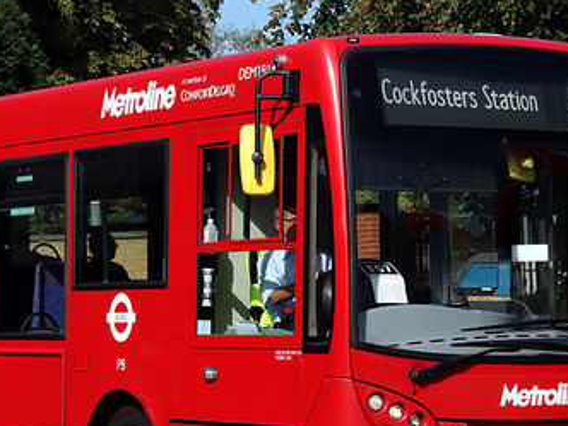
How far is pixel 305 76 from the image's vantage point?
401 inches

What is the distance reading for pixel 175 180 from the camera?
11.3 metres

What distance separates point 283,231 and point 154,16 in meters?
30.6

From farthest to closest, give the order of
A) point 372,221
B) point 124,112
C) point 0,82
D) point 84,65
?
point 84,65 > point 0,82 > point 124,112 > point 372,221

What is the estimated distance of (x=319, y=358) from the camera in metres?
9.93

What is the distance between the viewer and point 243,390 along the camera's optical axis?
34.5 feet

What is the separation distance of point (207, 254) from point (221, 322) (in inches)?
17.8

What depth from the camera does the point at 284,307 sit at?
1025 cm

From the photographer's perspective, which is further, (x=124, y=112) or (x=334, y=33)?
(x=334, y=33)

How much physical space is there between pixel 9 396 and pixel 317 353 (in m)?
3.65

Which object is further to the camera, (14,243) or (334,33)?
(334,33)

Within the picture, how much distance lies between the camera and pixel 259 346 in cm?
1044

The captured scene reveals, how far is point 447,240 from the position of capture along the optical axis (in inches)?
393

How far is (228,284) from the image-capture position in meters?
10.8

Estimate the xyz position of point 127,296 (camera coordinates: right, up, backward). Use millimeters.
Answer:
(-1050, -563, -11614)

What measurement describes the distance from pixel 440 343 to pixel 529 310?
0.66 m

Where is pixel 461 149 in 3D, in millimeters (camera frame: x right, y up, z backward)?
(1040, 372, -10249)

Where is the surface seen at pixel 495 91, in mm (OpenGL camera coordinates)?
(1267, 728, -10472)

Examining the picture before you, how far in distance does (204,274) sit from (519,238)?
2.03 metres

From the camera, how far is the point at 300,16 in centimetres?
2377

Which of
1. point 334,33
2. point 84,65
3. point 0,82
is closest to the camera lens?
point 334,33

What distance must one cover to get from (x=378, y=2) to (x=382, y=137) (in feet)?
31.5
